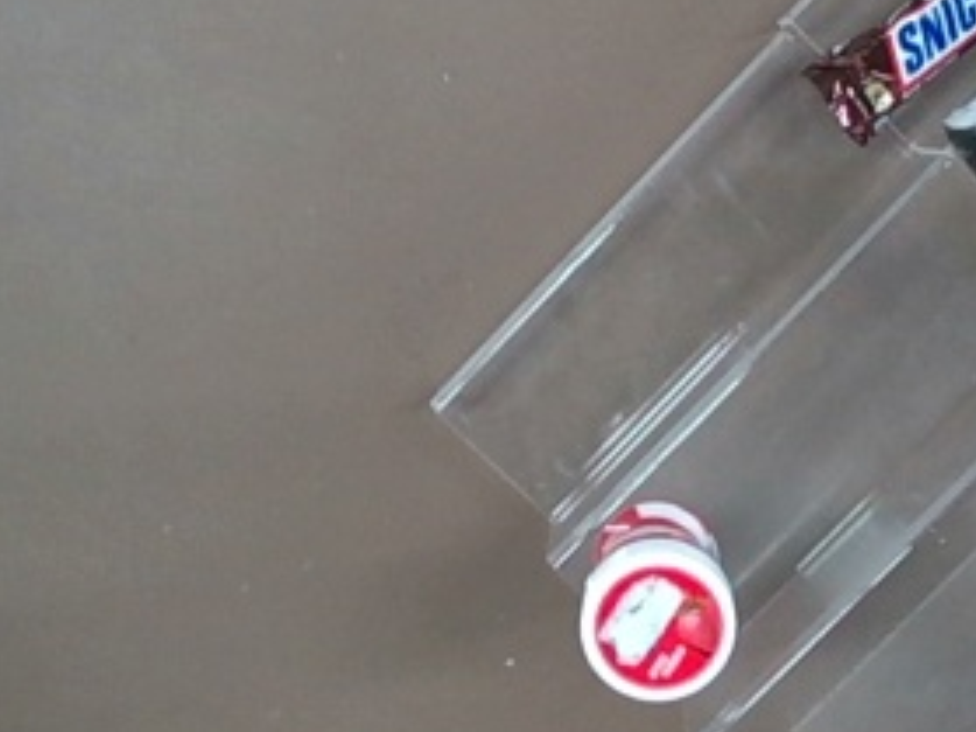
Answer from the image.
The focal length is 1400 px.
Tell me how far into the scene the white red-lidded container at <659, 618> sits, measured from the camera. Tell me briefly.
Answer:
The white red-lidded container at <659, 618> appears at a camera distance of 43.0 cm.
